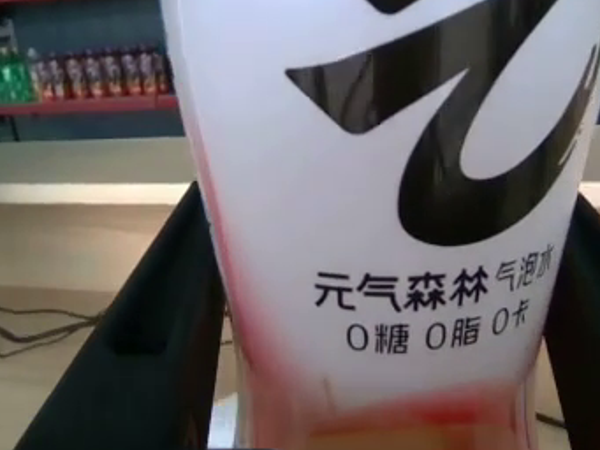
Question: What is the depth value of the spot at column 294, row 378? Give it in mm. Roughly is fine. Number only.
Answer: 91

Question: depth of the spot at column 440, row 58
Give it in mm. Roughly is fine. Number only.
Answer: 63

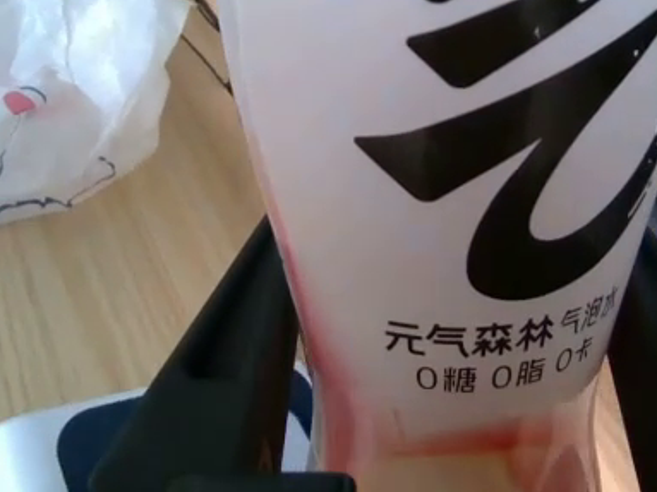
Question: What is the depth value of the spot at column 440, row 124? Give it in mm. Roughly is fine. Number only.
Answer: 63

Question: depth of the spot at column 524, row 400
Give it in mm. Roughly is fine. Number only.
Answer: 86

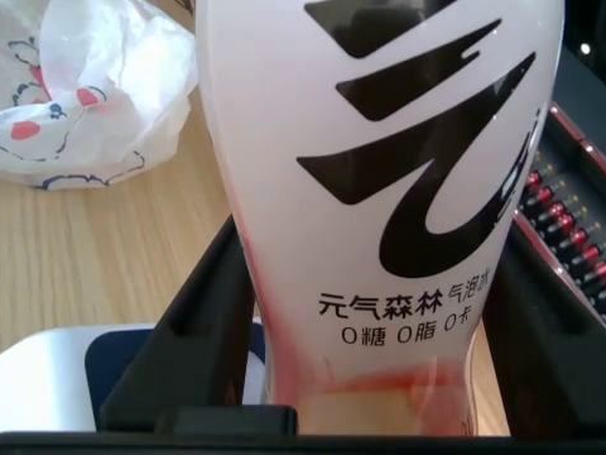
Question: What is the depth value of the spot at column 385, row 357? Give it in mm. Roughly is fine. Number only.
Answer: 86

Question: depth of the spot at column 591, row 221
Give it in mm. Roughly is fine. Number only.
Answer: 1408

